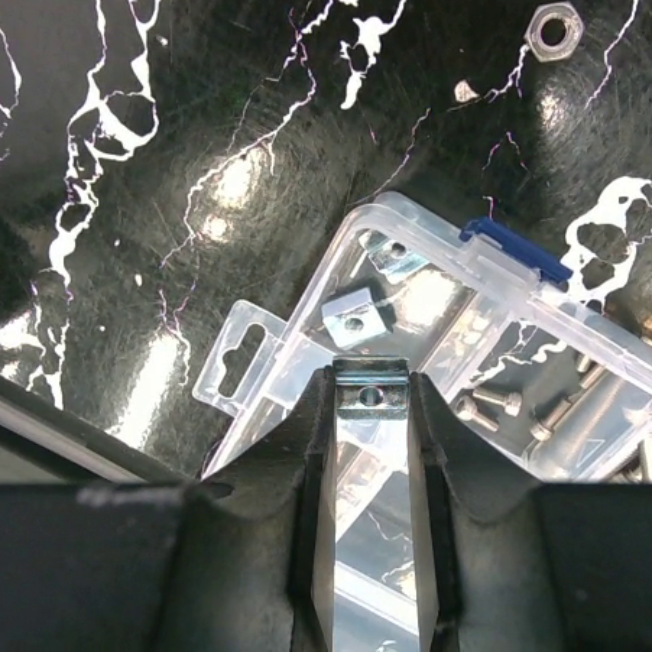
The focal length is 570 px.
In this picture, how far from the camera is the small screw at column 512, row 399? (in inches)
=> ~7.7in
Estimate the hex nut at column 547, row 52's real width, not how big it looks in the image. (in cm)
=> ~1.4cm
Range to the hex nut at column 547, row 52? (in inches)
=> ~5.9in
